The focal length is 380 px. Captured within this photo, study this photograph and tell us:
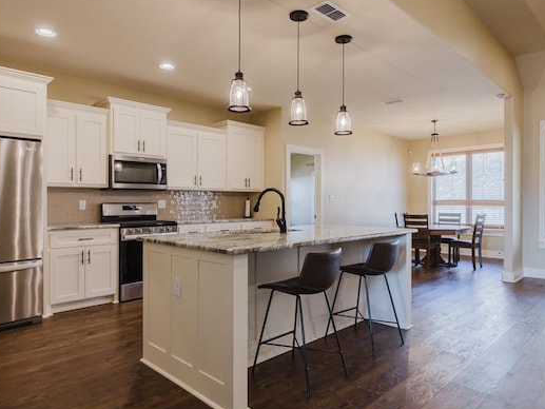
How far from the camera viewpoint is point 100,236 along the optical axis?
4.17 meters

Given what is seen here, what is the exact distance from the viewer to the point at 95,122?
4363 millimetres

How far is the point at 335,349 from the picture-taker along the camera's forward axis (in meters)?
2.91

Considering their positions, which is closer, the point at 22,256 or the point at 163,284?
the point at 163,284

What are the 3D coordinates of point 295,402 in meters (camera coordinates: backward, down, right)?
(-2.14, 1.11, 0.13)

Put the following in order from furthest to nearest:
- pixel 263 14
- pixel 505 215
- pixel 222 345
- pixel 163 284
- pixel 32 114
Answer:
pixel 505 215
pixel 32 114
pixel 263 14
pixel 163 284
pixel 222 345

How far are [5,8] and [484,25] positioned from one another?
4684mm

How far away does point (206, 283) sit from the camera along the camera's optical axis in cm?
215

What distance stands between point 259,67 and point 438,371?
3353 mm

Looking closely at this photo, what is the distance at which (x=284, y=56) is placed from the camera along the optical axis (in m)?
3.90

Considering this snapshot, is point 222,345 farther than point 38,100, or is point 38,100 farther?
point 38,100

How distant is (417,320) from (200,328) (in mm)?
2306

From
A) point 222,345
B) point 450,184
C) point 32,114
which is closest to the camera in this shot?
point 222,345

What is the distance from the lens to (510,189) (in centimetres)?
535

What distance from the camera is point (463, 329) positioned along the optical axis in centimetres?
335

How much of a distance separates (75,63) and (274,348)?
3.58 m

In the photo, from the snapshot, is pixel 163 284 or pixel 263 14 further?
pixel 263 14

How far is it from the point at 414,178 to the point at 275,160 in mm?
4438

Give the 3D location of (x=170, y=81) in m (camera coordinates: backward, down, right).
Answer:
(-4.72, -1.51, -1.26)

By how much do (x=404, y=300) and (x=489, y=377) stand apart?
1049 mm

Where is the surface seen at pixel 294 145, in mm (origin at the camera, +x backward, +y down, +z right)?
(-6002, -913, 346)

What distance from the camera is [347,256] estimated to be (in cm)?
340

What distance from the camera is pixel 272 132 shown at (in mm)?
5980
